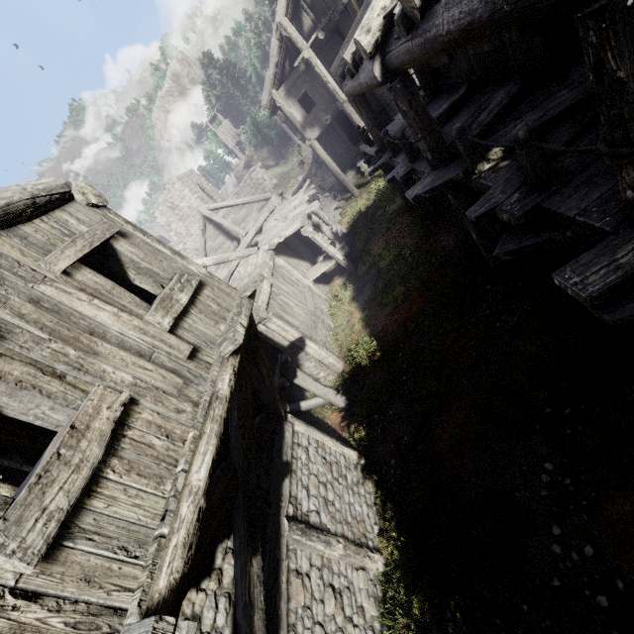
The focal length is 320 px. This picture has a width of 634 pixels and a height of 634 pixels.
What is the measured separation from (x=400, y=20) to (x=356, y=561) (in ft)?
29.1

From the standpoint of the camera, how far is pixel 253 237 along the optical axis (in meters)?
18.2

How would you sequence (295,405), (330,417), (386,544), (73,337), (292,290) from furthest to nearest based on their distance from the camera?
1. (292,290)
2. (330,417)
3. (295,405)
4. (386,544)
5. (73,337)

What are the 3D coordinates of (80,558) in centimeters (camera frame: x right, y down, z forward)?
(-155, 159, 209)

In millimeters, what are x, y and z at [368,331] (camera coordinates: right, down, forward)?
(1974, 556, 12266)

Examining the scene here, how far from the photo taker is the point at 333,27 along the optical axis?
51.5 feet

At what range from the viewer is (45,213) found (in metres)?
3.83

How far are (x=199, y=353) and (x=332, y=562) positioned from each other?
492 cm

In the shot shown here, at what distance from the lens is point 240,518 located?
4.24m

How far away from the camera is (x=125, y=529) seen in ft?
7.70

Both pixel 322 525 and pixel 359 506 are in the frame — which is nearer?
pixel 322 525

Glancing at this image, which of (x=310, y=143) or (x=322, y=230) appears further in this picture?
(x=310, y=143)

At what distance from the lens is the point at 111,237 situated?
14.1 ft

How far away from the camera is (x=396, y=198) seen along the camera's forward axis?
16.0 metres

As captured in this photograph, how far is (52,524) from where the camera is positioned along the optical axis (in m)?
2.04

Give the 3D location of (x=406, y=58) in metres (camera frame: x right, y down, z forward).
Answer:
(1.29, -3.72, 4.57)

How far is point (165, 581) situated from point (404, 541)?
6.11 m

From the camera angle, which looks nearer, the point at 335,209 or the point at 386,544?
the point at 386,544

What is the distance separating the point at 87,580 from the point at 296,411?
8.94 metres

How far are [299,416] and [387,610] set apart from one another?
857 cm

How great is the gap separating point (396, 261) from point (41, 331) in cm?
1167

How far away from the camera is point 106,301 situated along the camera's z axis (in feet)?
11.7

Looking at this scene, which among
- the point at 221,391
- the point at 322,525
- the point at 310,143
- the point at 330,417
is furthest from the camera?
the point at 310,143
